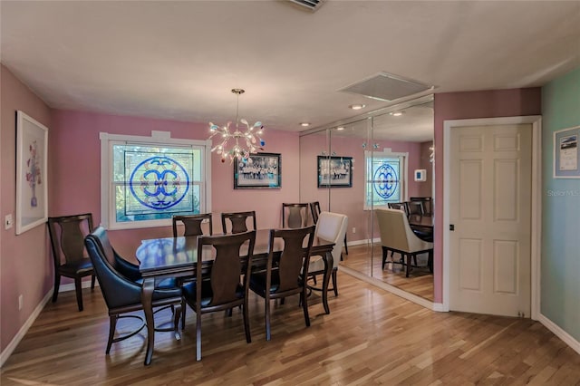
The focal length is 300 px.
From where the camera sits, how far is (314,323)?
2982 mm

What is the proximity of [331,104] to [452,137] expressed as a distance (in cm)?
140

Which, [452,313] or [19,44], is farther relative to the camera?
[452,313]

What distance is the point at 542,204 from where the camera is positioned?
114 inches

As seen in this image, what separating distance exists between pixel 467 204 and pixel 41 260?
474 cm

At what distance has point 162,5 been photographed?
1.57 metres

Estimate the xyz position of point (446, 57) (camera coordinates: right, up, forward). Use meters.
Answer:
(1.18, 1.02, 2.23)

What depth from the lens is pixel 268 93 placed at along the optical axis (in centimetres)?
314

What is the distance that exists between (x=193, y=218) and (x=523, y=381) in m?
3.62

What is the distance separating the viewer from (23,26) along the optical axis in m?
1.80

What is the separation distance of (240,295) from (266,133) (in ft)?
10.7

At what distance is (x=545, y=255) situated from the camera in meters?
2.86

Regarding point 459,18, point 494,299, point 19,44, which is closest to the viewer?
point 459,18

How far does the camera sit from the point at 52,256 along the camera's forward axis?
3752mm

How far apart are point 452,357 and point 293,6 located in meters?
2.78

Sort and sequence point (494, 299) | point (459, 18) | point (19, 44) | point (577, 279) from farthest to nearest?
point (494, 299), point (577, 279), point (19, 44), point (459, 18)

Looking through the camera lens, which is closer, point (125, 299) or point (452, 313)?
point (125, 299)

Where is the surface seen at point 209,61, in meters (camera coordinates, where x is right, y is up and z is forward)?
(-0.62, 1.02, 2.30)

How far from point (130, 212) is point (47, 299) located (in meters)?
1.35

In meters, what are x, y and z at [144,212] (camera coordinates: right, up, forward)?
(-2.12, -0.28, 4.32)

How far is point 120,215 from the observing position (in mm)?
4176

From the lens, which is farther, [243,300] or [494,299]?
[494,299]

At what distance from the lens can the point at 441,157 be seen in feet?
10.5
